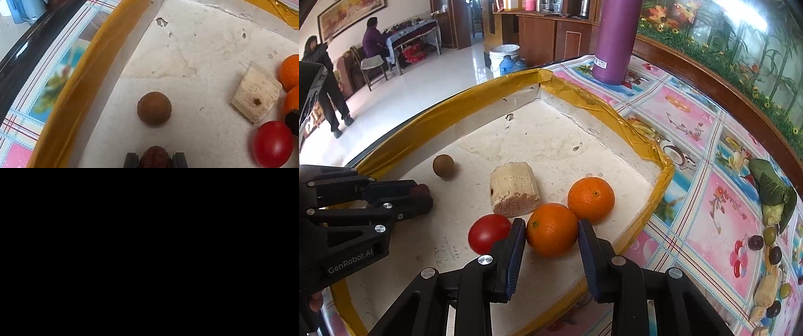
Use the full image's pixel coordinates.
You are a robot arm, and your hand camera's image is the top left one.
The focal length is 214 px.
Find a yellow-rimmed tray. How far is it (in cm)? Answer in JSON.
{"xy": [95, 59], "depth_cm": 11.5}
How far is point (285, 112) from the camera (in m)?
0.142
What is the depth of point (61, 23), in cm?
18.5
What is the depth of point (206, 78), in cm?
16.5
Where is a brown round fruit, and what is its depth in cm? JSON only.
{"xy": [154, 108], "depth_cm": 12.7}
